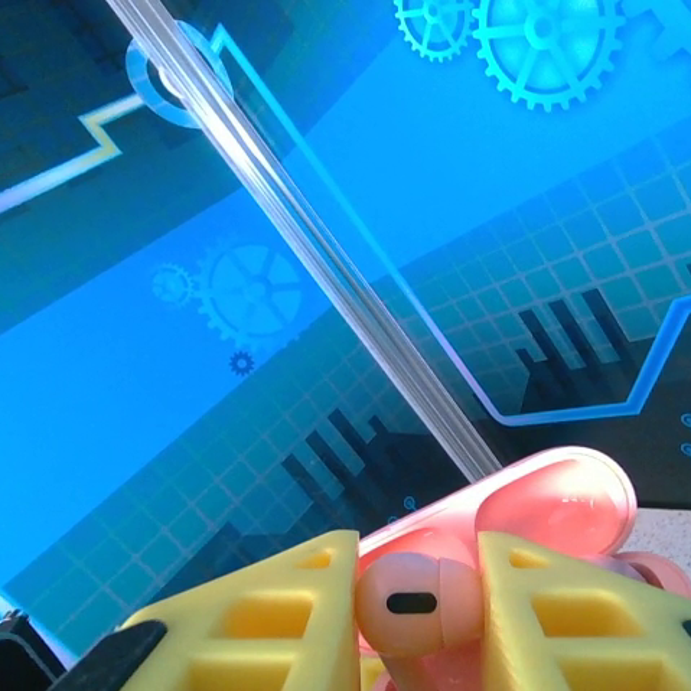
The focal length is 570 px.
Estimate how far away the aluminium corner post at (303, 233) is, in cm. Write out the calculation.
Physical span ≈ 5.3 cm
Edge pixels: (289, 245), (321, 221)
Span in pixels = √((321 - 289)² + (245 - 221)²) = 40 px
Depth = focal length · physical span / span in pixels = 570 · 5.3 / 40 = 75.5 cm
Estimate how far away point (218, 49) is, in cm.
66.5
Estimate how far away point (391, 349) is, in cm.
78.9
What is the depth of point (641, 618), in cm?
6.4
